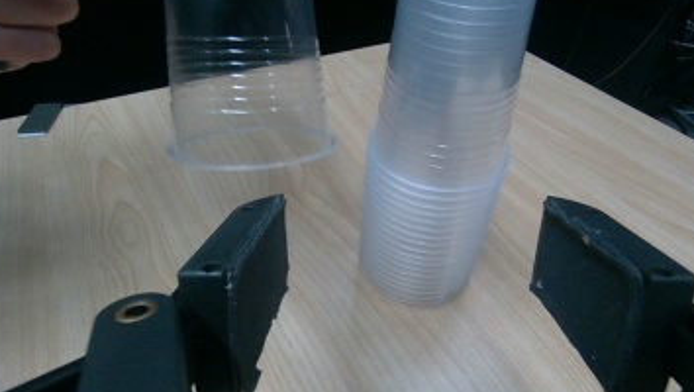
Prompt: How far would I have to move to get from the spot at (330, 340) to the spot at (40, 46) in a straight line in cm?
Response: 19.0 centimetres

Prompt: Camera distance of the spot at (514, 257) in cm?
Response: 27.5 centimetres

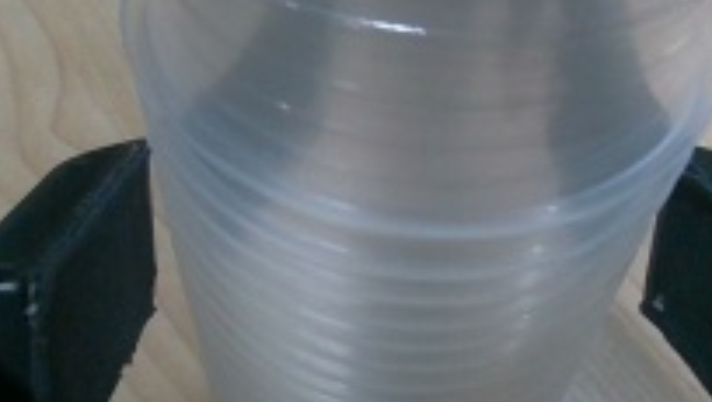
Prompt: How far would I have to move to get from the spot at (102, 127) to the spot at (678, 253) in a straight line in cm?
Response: 16.1 centimetres

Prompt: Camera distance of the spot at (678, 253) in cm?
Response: 9.6 centimetres

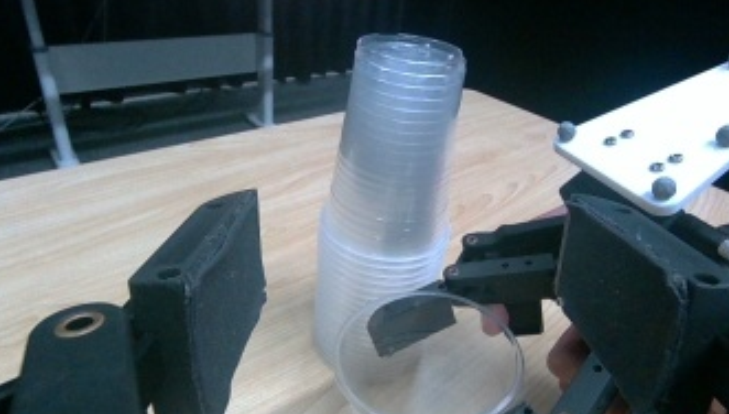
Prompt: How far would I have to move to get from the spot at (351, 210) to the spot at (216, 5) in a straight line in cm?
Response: 197.1 centimetres

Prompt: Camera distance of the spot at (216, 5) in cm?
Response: 192.9 centimetres

